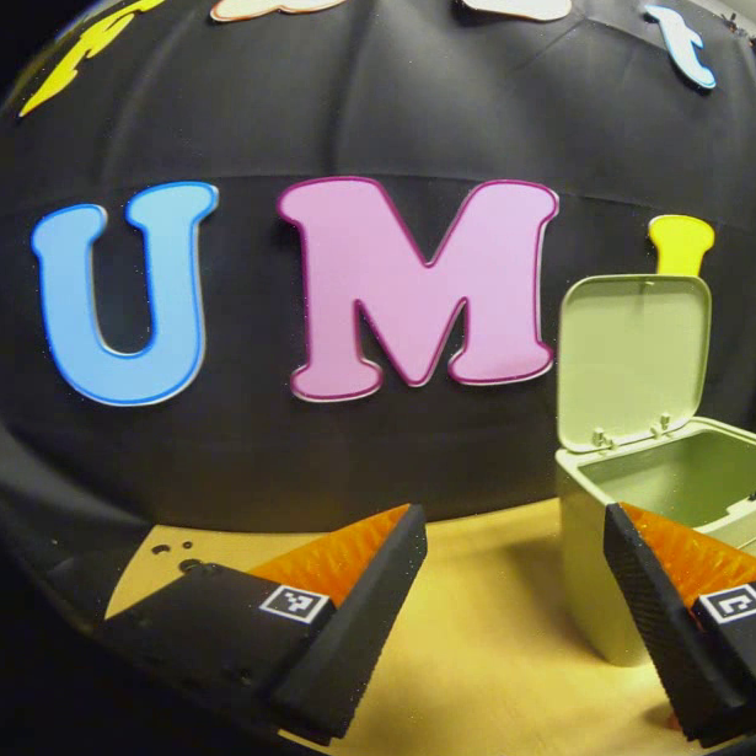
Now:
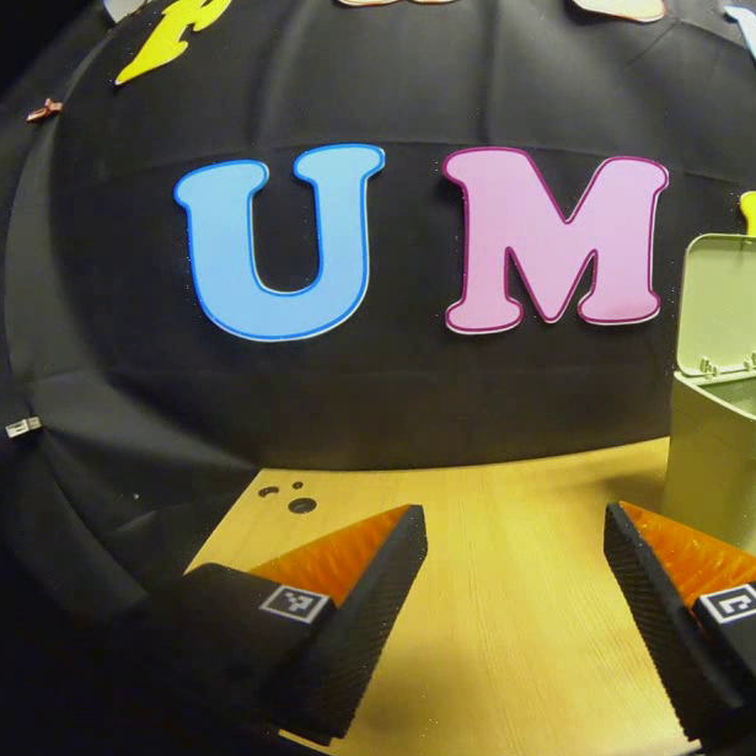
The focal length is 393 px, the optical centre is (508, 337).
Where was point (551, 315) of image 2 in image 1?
[416, 377]
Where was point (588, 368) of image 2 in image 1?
[471, 431]
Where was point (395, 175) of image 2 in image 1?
[230, 216]
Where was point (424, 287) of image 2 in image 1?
[270, 346]
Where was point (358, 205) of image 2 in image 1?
[188, 254]
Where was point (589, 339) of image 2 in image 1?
[470, 399]
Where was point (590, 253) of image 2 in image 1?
[460, 302]
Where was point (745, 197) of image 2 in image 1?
[655, 222]
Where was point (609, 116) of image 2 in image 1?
[487, 132]
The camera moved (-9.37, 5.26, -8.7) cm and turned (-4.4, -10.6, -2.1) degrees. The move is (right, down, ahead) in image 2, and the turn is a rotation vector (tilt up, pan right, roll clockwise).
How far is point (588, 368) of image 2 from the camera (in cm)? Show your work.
Match in image 1: (471, 431)
Lens distortion: too large to triangulate
Depth ~ 66.0 cm
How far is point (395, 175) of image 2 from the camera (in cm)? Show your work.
Match in image 1: (230, 216)
Lens distortion: too large to triangulate
Depth ~ 48.3 cm
